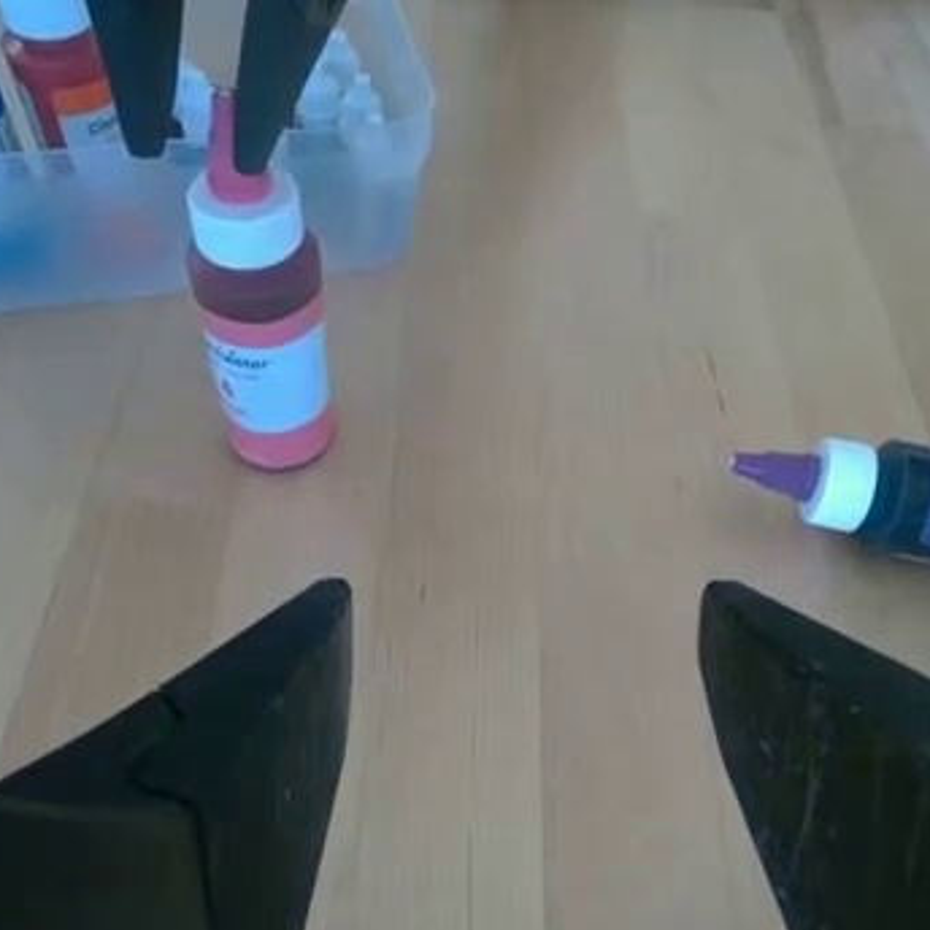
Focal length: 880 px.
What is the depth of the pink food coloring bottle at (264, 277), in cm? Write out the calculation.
Real size: about 3.4 cm
Edge pixels: (193, 293), (319, 265)
Size in pixels = sqrt((319 - 193)^2 + (293 - 265)^2) = 129 px
Depth = focal length * real size / size in pixels = 880 * 3.4 / 129 = 23.2 cm
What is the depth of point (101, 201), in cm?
28.0
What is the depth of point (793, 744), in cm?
8.2
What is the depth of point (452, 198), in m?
0.37
